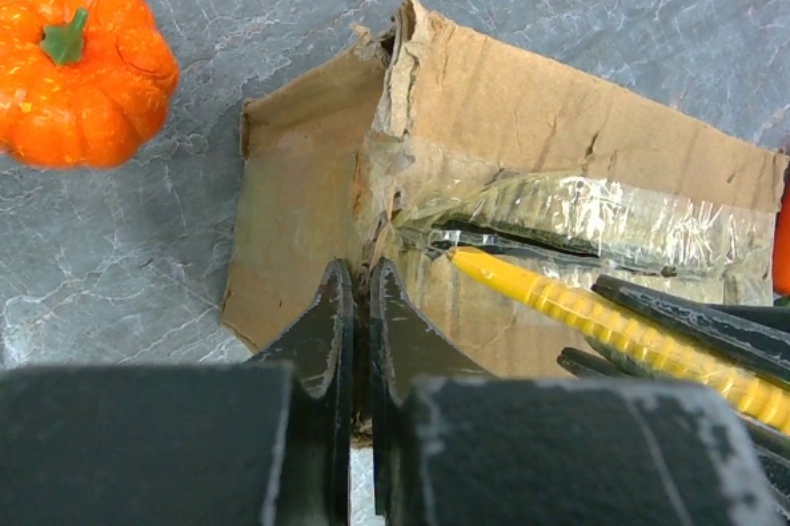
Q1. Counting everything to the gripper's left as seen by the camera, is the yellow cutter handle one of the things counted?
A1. no

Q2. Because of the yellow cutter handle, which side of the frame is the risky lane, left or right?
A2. right

